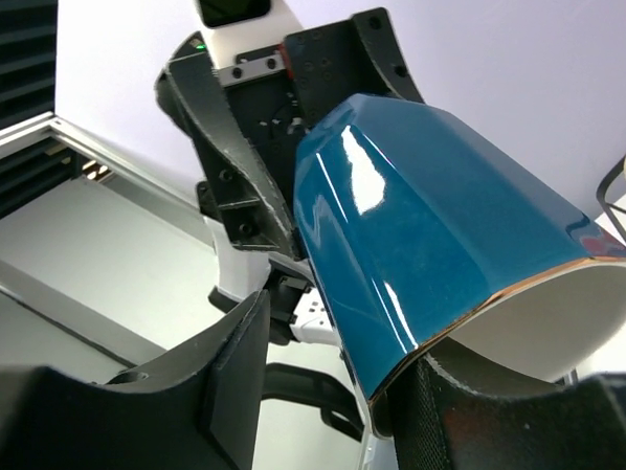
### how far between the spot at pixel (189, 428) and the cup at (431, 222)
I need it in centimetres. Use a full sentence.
distance from the spot at pixel (189, 428) to the cup at (431, 222) is roughly 7 cm

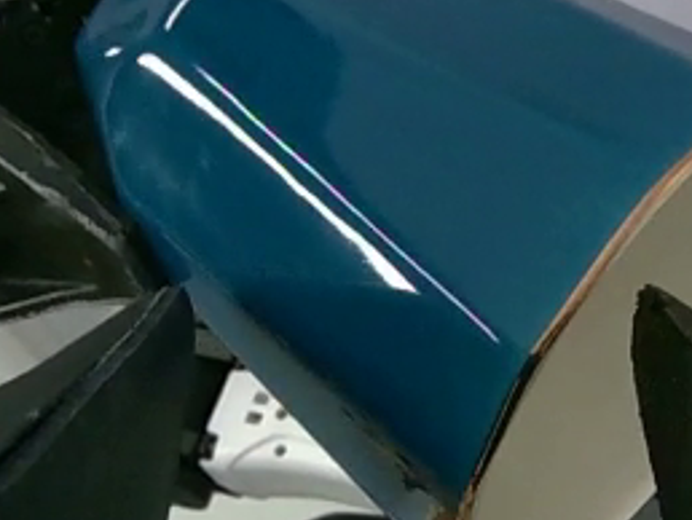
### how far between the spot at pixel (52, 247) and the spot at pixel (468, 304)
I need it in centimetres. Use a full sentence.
distance from the spot at pixel (52, 247) to the spot at pixel (468, 304) is roughly 9 cm

